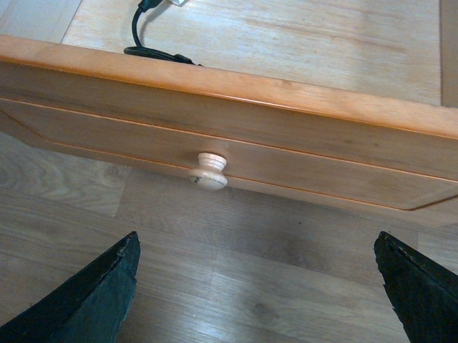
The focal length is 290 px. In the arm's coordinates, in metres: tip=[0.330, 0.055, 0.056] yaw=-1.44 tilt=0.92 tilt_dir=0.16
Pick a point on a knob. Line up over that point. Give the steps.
Knob: at (207, 175)
Spot straight below the gripper: (243, 281)
Gap right in the image: about -0.023 m
Gap up in the image: about 0.046 m
Image right, in the arm's axes = (cos(yaw), sin(yaw)) = (cos(-1.44), sin(-1.44)) = (0.130, -0.991)
Image up, in the arm's axes = (-sin(yaw), cos(yaw)) = (0.991, 0.130)
Move = gap right * image right + gap up * image up = -0.023 * (0.130, -0.991) + 0.046 * (0.991, 0.130) = (0.043, 0.029) m
Goal = tip + move = (0.330, 0.055) + (0.043, 0.029) = (0.373, 0.084) m
Distance to move = sqrt(0.043^2 + 0.029^2) = 0.052 m
Lined up already (within 0.02 m)? 0.052 >= 0.02, so no
